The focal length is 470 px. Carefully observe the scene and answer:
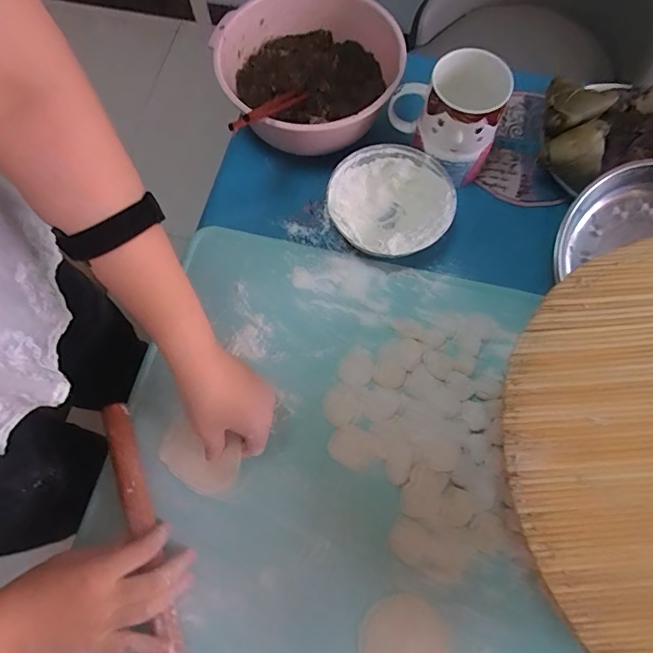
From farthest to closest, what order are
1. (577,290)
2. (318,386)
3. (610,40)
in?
(610,40)
(318,386)
(577,290)

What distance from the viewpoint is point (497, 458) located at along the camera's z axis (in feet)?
1.530

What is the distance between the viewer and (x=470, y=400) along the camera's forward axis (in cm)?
48.8

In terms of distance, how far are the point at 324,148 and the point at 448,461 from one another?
0.385 metres

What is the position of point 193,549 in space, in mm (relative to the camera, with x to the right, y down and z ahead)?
(-127, 213, 448)

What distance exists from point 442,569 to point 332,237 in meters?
0.372

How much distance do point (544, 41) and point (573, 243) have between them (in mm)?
710

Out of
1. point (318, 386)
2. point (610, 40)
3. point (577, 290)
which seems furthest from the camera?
point (610, 40)

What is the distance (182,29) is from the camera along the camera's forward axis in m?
1.670

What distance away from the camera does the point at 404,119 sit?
1.822 ft

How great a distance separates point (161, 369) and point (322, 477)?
204 millimetres

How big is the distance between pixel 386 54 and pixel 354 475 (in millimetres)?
502

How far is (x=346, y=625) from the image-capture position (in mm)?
427

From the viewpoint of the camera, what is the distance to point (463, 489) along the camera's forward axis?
45.7 centimetres

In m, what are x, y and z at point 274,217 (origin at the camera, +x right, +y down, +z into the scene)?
(-0.064, -0.133, 0.576)

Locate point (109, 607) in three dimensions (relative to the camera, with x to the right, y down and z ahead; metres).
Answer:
(-0.177, 0.229, 0.382)

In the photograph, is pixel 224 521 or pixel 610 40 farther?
pixel 610 40

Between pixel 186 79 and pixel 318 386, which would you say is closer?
pixel 318 386

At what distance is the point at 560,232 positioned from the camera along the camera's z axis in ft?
1.742

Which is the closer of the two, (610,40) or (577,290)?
(577,290)

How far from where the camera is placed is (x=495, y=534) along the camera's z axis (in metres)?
0.451

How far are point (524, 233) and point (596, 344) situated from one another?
19.9cm

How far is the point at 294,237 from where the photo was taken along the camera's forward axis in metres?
0.567
